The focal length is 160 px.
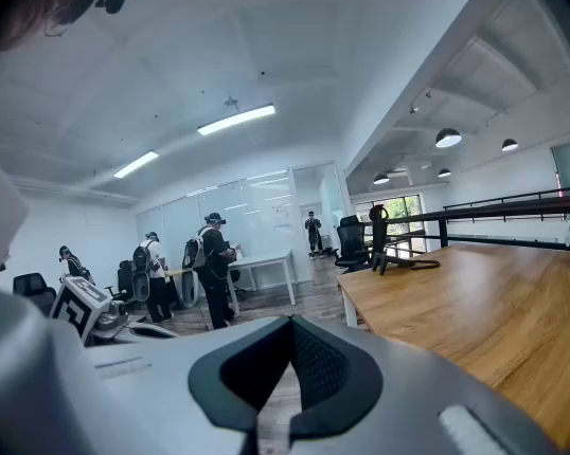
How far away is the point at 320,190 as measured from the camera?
3797mm

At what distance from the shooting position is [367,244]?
2.605 meters

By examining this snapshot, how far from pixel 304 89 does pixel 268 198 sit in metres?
2.209

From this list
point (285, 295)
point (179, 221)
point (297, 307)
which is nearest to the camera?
point (297, 307)

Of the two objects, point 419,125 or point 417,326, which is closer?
point 417,326

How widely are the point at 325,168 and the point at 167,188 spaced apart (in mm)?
3903

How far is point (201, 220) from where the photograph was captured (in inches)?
137.79

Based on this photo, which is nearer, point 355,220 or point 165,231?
point 355,220

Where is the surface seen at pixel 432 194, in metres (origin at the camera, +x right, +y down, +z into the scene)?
(5.886, -1.440, 4.964)

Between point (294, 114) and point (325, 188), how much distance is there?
1.788m

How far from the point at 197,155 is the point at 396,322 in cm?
441.5

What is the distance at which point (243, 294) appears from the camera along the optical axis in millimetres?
3139

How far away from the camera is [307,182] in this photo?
372.7cm

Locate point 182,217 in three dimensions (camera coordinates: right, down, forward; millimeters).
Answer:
(-2475, -267, 3555)

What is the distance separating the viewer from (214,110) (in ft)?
8.343

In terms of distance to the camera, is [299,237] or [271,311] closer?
[271,311]

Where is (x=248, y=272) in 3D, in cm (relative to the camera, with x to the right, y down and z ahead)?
(-79.1, 96.0, 332.4)

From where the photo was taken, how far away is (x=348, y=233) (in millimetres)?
2855

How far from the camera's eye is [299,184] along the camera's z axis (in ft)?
12.195

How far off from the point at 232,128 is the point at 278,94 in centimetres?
121.1

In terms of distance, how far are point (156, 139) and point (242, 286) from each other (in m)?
3.779

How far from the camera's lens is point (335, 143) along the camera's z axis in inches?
127.85

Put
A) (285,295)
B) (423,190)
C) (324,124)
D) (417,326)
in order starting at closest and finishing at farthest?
1. (417,326)
2. (285,295)
3. (324,124)
4. (423,190)
